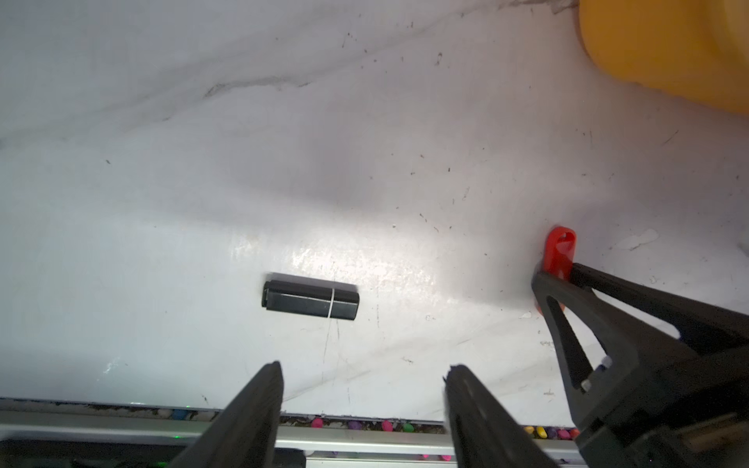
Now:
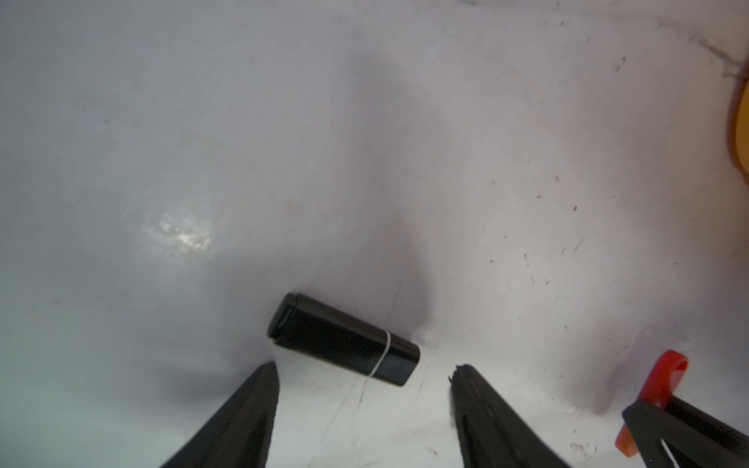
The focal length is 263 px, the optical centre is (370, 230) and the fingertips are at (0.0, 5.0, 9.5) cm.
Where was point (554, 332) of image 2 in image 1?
[476, 260]
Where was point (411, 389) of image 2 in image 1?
[371, 321]
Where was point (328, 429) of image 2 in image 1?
[325, 354]
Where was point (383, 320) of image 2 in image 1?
[331, 281]
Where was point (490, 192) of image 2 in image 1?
[372, 184]
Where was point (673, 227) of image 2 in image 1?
[562, 147]
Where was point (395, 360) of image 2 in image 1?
[342, 305]
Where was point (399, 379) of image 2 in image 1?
[350, 316]
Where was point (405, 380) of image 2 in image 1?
[354, 316]
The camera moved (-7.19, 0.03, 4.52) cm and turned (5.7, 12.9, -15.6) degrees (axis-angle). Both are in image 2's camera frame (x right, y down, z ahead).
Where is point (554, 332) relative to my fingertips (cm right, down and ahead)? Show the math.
Match in image 1: (476, 260)
Lens distortion: small
Without the rotation = (476, 260) rotated by (-5.7, -12.9, 15.6) degrees = (399, 303)
Disparity in x = 399 − 554 = -155 px
Pixels from centre = 399 − 370 = 29 px
Depth = (focal length × move right − pixels from centre × move ahead) / disparity = (263 × (-7.19) − 29 × 4.52) / (-155) = (-1890.97 − 131.08) / (-155) = -2022.05 / (-155) = 13.0 cm
Right of the camera ≈ 9.2 cm
Down from the camera ≈ 4.7 cm
Offset = (right, down, depth) − fingertips = (9.2, 4.7, 13.0) − (0.0, 5.0, 9.5) = (9.2, -0.3, 3.5) cm
Would the fingertips close on that exact spot? no
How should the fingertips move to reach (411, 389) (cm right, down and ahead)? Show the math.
Match in image 1: (371, 321)
Lens distortion: small
Without the rotation = (371, 321) rotated by (-5.7, -12.9, 15.6) degrees = (280, 343)
Disparity in x = 280 − 411 = -131 px
Pixels from centre = 280 − 370 = -90 px
Depth = (focal length × move right − pixels from centre × move ahead) / disparity = (263 × (-7.19) − (-90) × 4.52) / (-131) = (-1890.97 − (-406.8)) / (-131) = -1484.17 / (-131) = 11.3 cm
Right of the camera ≈ 1.8 cm
Down from the camera ≈ 6.4 cm
Offset = (right, down, depth) − fingertips = (1.8, 6.4, 11.3) − (0.0, 5.0, 9.5) = (1.8, 1.4, 1.8) cm
Would the fingertips close on that exact spot? no
